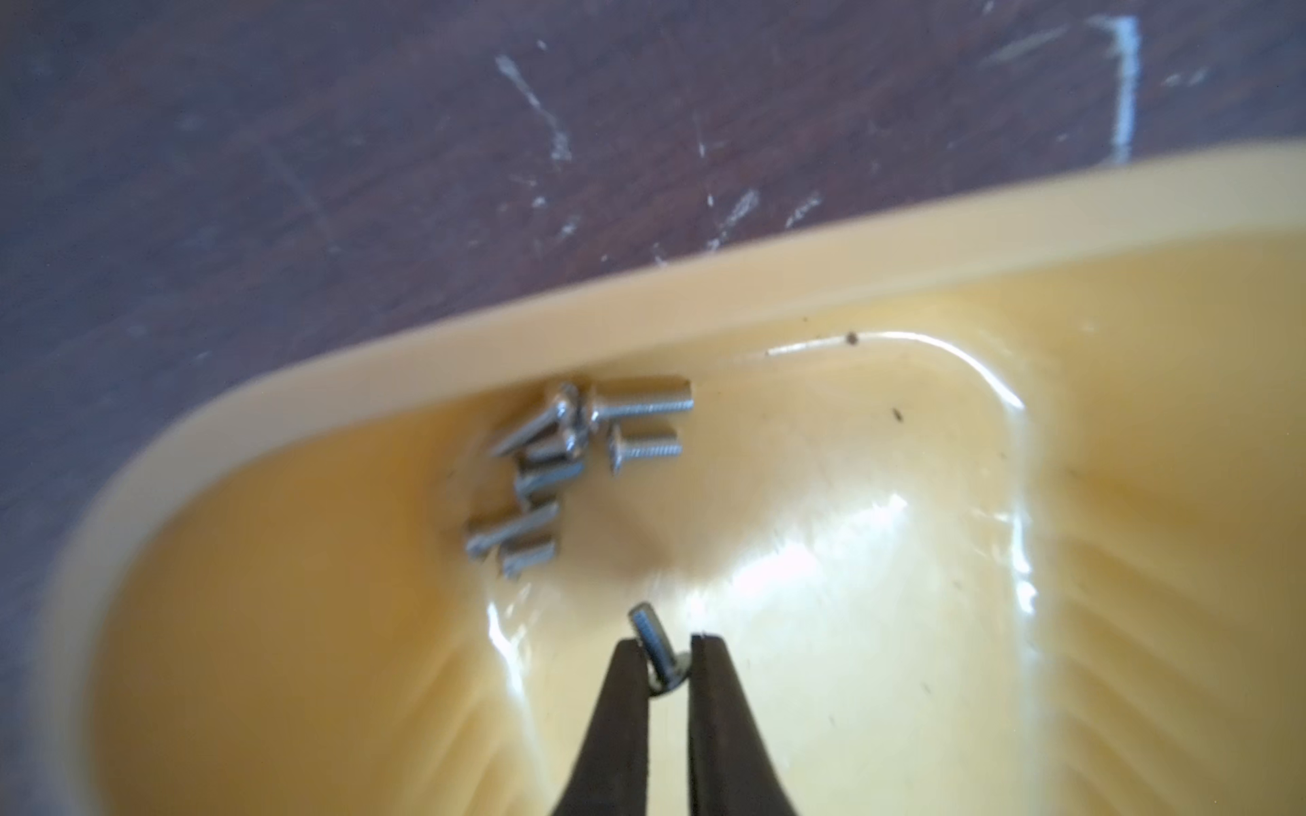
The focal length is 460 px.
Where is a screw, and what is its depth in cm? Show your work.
Position in the image: (492, 534)
Edge pixels: (464, 546), (557, 516)
Size in pixels = √((557 - 464)² + (546 - 516)²) = 98 px
Physical size ≈ 2.3 cm
Distance from the camera = focal length · physical size / size in pixels = 460 · 2.3 / 98 = 10.8 cm
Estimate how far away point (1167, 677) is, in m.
0.096
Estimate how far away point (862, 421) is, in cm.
10.3
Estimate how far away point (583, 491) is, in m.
0.110
